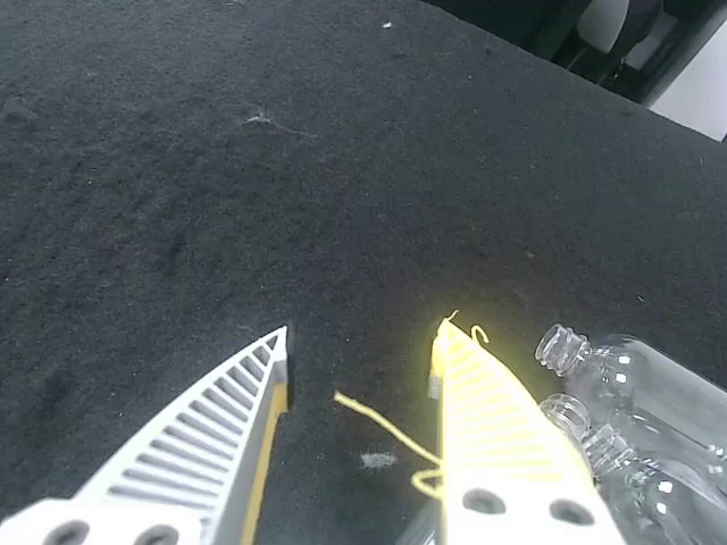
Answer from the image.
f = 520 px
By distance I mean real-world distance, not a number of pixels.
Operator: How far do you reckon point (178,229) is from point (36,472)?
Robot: 4.3 in.
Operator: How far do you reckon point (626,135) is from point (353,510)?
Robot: 12.6 in.
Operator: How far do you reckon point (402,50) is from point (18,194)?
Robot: 10.1 in.
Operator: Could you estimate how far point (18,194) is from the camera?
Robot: 8.9 in.
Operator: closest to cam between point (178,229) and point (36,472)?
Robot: Point (36,472).
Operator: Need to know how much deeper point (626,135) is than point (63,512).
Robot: 11.6 in.
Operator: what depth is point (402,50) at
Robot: 14.2 in.
